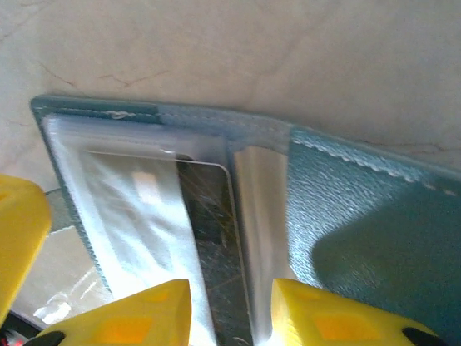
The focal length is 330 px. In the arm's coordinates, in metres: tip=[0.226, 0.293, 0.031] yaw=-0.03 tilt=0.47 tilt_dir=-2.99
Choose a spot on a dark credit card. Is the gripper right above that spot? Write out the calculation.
Dark credit card: at (212, 246)
Where the gripper would land: (245, 269)
Offset right in the image ≈ -0.011 m
Offset up in the image ≈ 0.006 m
Image right, in the arm's axes = (cos(yaw), sin(yaw)) = (cos(-0.03), sin(-0.03)) = (1.000, -0.030)
Image up, in the arm's axes = (-sin(yaw), cos(yaw)) = (0.030, 1.000)
Move = offset right · image right + offset up · image up = -0.011 · (1.000, -0.030) + 0.006 · (0.030, 1.000) = (-0.011, 0.006) m
Goal = tip + move = (0.226, 0.293) + (-0.011, 0.006) = (0.215, 0.299) m
Length of the move = √((-0.011)² + 0.006²) = 0.013 m
Lined up (within 0.02 m)? 0.013 < 0.02, so yes
